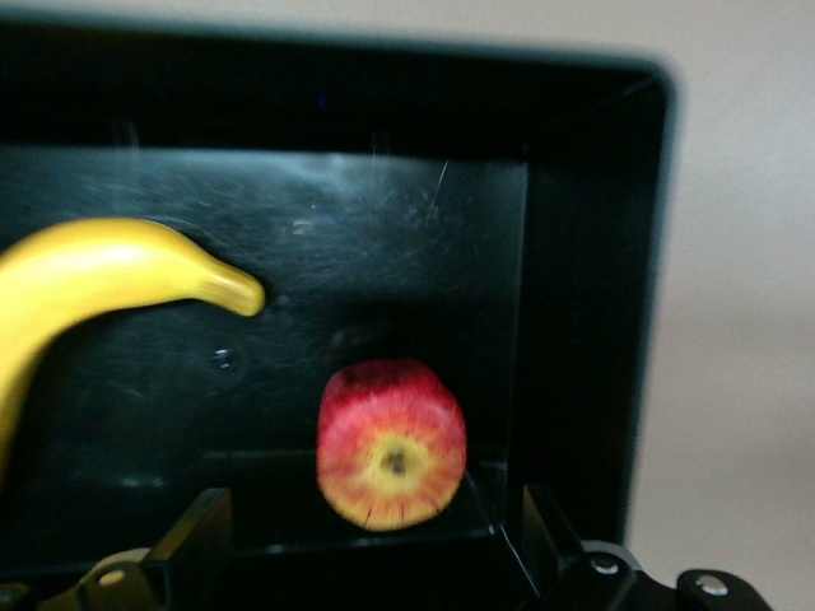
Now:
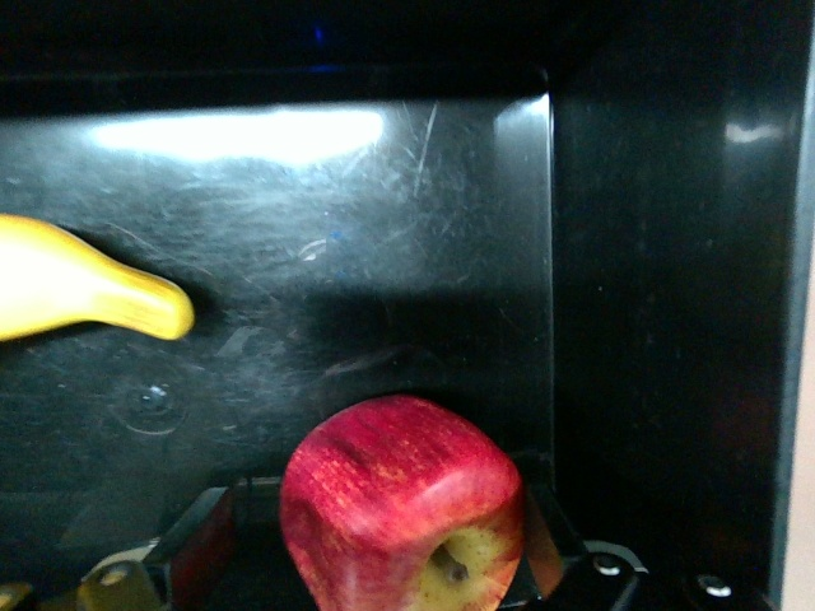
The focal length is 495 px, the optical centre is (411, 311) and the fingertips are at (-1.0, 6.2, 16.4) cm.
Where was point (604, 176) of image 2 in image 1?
[557, 227]
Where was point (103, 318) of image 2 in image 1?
[202, 297]
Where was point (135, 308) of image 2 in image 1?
[227, 292]
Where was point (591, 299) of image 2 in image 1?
[543, 311]
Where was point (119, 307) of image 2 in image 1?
[215, 290]
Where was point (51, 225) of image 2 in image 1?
[167, 228]
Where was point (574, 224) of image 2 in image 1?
[536, 257]
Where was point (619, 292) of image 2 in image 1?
[560, 308]
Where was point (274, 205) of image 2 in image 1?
[324, 225]
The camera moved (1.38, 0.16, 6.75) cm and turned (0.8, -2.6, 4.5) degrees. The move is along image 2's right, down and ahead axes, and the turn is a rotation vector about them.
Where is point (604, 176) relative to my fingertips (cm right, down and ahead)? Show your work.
In image 1: (557, 227)
Lens distortion: small
Corrected for the turn = (557, 227) rotated by (-0.8, 2.6, -4.5) degrees = (574, 221)
Disparity in y = 221 - 176 = 45 px
Pixels from centre = 221 - 311 = -90 px
Depth = (focal length * move down - pixels from centre * move ahead) / disparity = (495 * 0.16 - (-90) * 6.75) / 45 = (79.2 - (-607.5)) / 45 = 686.7 / 45 = 15.3 cm
Right of the camera = (x - centre x) * depth / focal length = (604 - 411) * 15.3 / 495 = 6.0 cm
Down from the camera = (y - centre y) * depth / focal length = (176 - 311) * 15.3 / 495 = -4.2 cm
From the fingertips = (right, down, depth) - fingertips = (6.0, -4.2, 15.3) - (-1.0, 6.2, 16.4) = (7.0, -10.4, -1.1) cm
Would closing now pinch that exact spot? no
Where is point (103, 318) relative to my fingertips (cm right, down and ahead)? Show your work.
In image 1: (202, 297)
Lens distortion: small
Corrected for the turn = (202, 297) rotated by (-0.8, 2.6, -4.5) degrees = (228, 319)
Disparity in x = 228 - 103 = 125 px
Pixels from centre = 228 - 411 = -183 px
Depth = (focal length * move right - pixels from centre * move ahead) / disparity = (495 * 1.38 - (-183) * 6.75) / 125 = (683.1 - (-1235.25)) / 125 = 1918.35 / 125 = 15.3 cm
Right of the camera = (x - centre x) * depth / focal length = (103 - 411) * 15.3 / 495 = -9.5 cm
Down from the camera = (y - centre y) * depth / focal length = (318 - 311) * 15.3 / 495 = 0.2 cm
From the fingertips = (right, down, depth) - fingertips = (-9.5, 0.2, 15.3) - (-1.0, 6.2, 16.4) = (-8.5, -6.0, -1.1) cm
Would closing now pinch that exact spot? no
